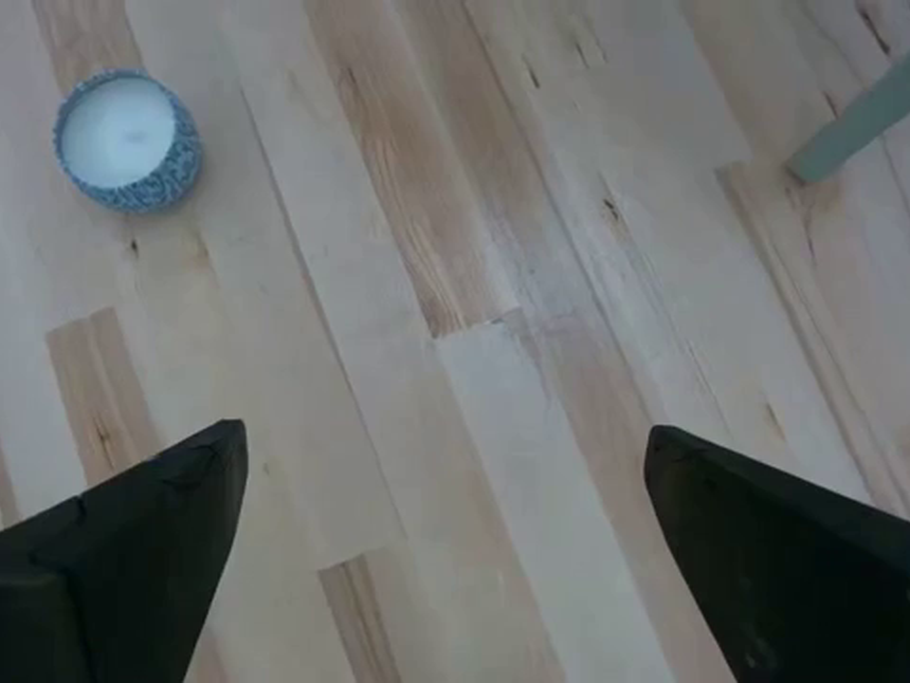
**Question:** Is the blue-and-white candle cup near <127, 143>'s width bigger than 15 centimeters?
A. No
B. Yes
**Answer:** A

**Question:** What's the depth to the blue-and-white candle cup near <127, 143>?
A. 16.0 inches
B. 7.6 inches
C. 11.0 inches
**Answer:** C

